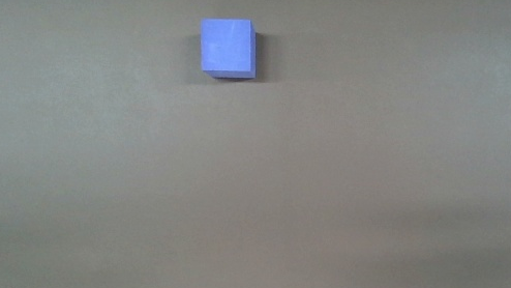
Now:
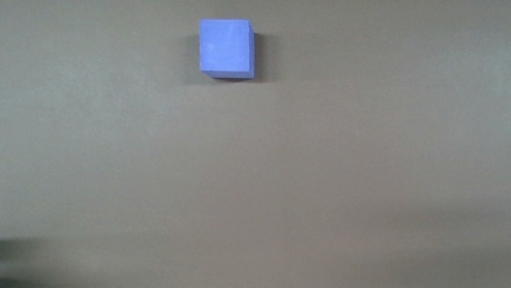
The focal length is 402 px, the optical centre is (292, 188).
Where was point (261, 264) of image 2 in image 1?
[261, 264]
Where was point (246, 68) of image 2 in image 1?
[248, 68]
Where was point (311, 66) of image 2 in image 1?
[313, 66]
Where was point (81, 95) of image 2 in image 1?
[82, 95]
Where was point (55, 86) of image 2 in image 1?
[56, 85]
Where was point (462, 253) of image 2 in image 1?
[463, 253]
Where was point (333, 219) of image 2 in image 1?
[334, 219]
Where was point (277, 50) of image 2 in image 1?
[279, 50]
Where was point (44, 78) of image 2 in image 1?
[46, 77]
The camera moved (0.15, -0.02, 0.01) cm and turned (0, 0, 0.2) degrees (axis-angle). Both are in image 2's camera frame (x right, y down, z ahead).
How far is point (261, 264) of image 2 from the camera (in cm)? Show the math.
Match in image 1: (261, 264)
Lens distortion: small
Corrected for the turn = (261, 264) rotated by (0, 0, -0.2) degrees = (261, 264)
Shift in x = 261 - 261 = 0 px, too small to triangulate
Depth by eye ≈ 57.5 cm
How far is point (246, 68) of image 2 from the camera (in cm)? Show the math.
Match in image 1: (248, 68)
Lens distortion: small
Corrected for the turn = (248, 68) rotated by (0, 0, -0.2) degrees = (248, 68)
Shift in x = 248 - 246 = 2 px, too small to triangulate
Depth by eye ≈ 48.1 cm
